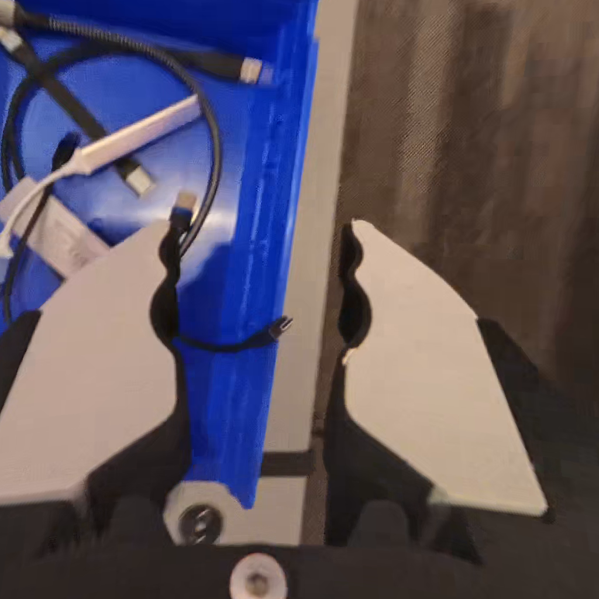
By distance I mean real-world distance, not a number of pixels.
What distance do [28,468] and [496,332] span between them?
0.267 feet

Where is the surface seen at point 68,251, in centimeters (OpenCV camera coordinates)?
(-14.5, -3.1, 28.0)

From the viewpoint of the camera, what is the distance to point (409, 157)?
115.4 centimetres

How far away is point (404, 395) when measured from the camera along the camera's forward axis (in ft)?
0.259

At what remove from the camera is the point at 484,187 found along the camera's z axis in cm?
122.0

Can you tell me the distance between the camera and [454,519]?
0.065m

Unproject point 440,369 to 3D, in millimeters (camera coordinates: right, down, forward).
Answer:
(24, 11, 84)

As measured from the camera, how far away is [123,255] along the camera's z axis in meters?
0.105

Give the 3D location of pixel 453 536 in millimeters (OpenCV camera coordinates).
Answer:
(20, 30, 66)

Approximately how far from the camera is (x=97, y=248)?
0.283 m

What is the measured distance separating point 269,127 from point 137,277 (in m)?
0.206

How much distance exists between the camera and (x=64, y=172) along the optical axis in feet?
0.896

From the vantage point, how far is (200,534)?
0.354m

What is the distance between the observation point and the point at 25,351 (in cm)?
8.0
